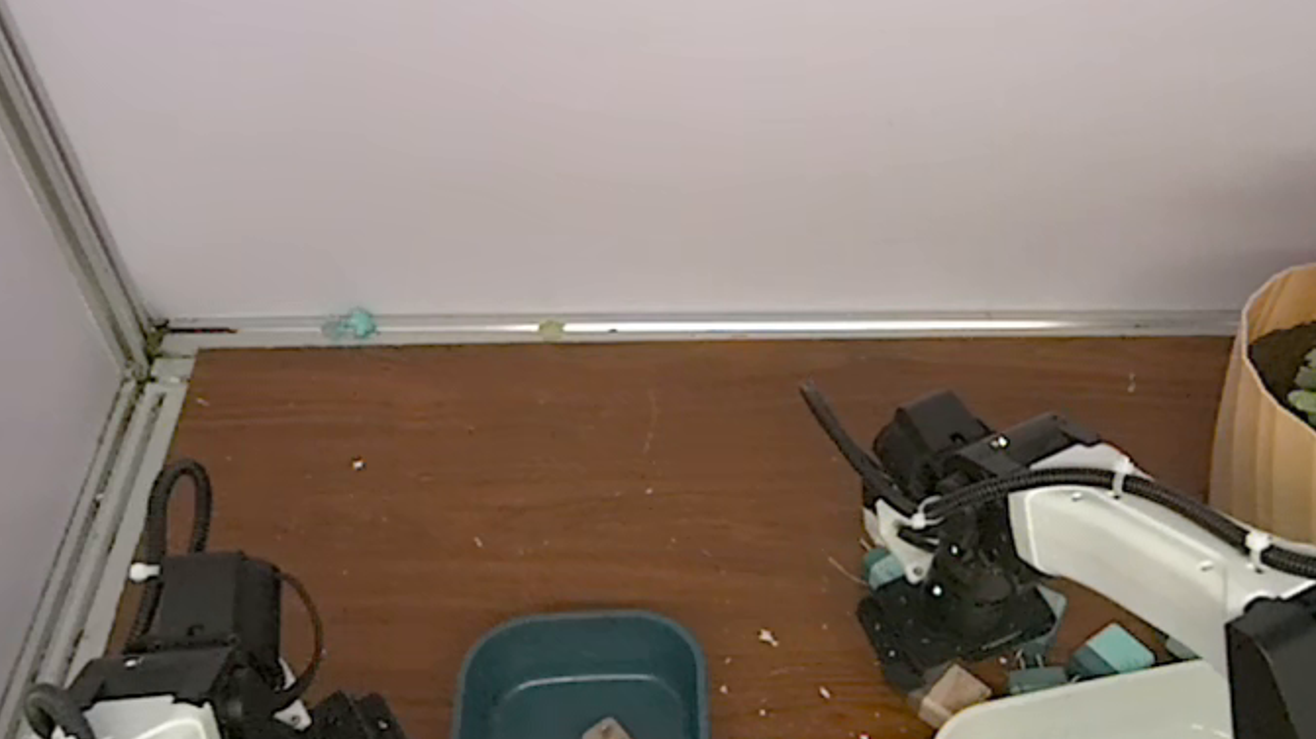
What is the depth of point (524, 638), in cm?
96.5
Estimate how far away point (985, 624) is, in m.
0.899
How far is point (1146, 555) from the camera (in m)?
0.675
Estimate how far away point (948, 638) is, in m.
0.922
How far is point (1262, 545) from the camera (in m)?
0.624
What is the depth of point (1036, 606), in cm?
94.1
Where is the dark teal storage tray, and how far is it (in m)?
(530, 689), 0.995 m
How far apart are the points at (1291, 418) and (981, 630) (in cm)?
24.8
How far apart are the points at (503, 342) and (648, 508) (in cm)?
23.7
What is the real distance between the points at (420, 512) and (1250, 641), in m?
0.709
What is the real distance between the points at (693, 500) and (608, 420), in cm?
11.2
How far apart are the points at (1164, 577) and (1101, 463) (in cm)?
10.2
